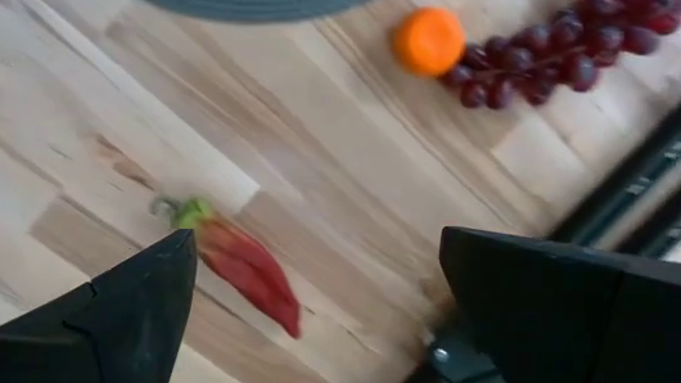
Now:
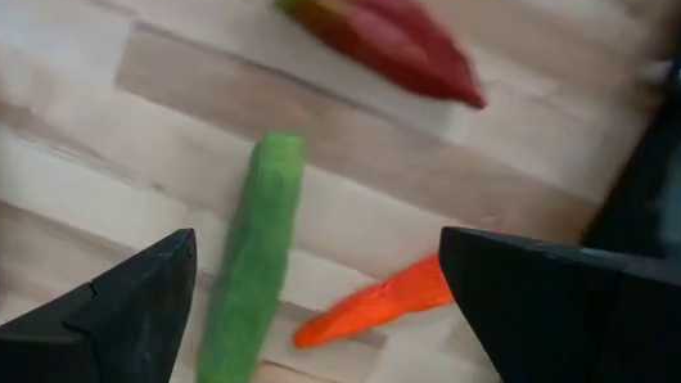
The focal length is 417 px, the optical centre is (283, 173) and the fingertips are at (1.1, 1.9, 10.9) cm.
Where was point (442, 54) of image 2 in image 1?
[277, 297]
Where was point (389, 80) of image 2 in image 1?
[242, 296]
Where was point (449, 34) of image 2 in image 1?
[284, 287]
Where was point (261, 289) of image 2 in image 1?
out of view
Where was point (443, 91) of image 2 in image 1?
[275, 318]
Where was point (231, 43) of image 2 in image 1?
[133, 232]
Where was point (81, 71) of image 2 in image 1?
[4, 216]
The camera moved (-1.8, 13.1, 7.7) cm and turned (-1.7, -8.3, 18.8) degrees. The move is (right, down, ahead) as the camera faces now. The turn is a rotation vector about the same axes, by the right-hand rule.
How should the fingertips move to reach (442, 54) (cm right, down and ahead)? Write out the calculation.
Match in image 1: (277, 297)
Lens distortion: small
Without the rotation = (277, 297) rotated by (1.7, 8.3, -18.8) degrees = (375, 271)
Parallax in y = 271 - 54 = 217 px
Pixels from centre = 271 - 173 = 98 px
Depth = (focal length × move down - pixels from centre × move ahead) / parallax = (417 × 13.1 - 98 × 7.7) / 217 = (5462.7 - 754.6) / 217 = 4708.1 / 217 = 21.7 cm
Right of the camera = (x - centre x) × depth / focal length = (442 - 283) × 21.7 / 417 = 8.3 cm
Down from the camera = (y - centre y) × depth / focal length = (54 - 173) × 21.7 / 417 = -6.2 cm
From the fingertips = (right, down, depth) - fingertips = (8.3, -6.2, 21.7) - (1.1, 1.9, 10.9) = (7.2, -8.1, 10.8) cm
Would the fingertips close on that exact spot? no
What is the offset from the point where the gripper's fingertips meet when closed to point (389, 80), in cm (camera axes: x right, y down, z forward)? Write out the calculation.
Match in image 1: (242, 296)
Lens distortion: small
Without the rotation = (242, 296) rotated by (1.7, 8.3, -18.8) degrees = (341, 280)
Parallax in y = 280 - 80 = 200 px
Pixels from centre = 280 - 173 = 107 px
Depth = (focal length × move down - pixels from centre × move ahead) / parallax = (417 × 13.1 - 107 × 7.7) / 200 = (5462.7 - 823.9) / 200 = 4638.8 / 200 = 23.2 cm
Right of the camera = (x - centre x) × depth / focal length = (389 - 283) × 23.2 / 417 = 5.9 cm
Down from the camera = (y - centre y) × depth / focal length = (80 - 173) × 23.2 / 417 = -5.2 cm
From the fingertips = (right, down, depth) - fingertips = (5.9, -5.2, 23.2) - (1.1, 1.9, 10.9) = (4.8, -7.1, 12.3) cm
Would the fingertips close on that exact spot? no
